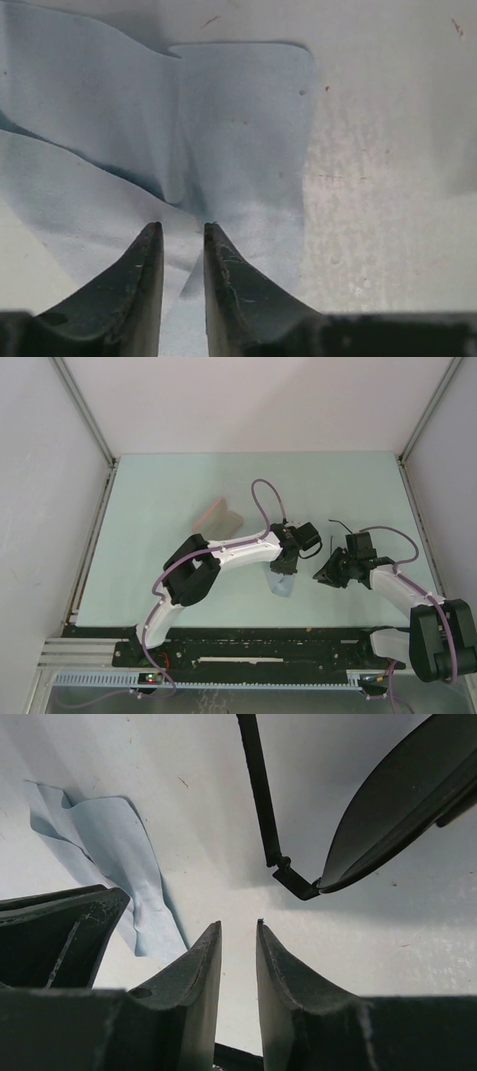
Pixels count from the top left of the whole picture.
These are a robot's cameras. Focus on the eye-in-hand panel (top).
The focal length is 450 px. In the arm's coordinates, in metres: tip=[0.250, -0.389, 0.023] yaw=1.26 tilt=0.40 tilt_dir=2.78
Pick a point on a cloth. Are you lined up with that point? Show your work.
Cloth: pixel (88, 106)
Spot straight below the gripper: (182, 219)
Offset right in the image ≈ -0.029 m
Offset up in the image ≈ 0.041 m
Image right, in the arm's axes = (cos(yaw), sin(yaw)) = (cos(1.26), sin(1.26)) = (0.306, 0.952)
Image up, in the arm's axes = (-sin(yaw), cos(yaw)) = (-0.952, 0.306)
Move = offset right × image right + offset up × image up = -0.029 × (0.306, 0.952) + 0.041 × (-0.952, 0.306) = (-0.048, -0.015) m
New position = tip + move = (0.250, -0.389) + (-0.048, -0.015) = (0.202, -0.404) m
Distance to move = √((-0.048)² + (-0.015)²) = 0.050 m
Lined up (within 0.02 m)? 0.050 ≥ 0.02, so no
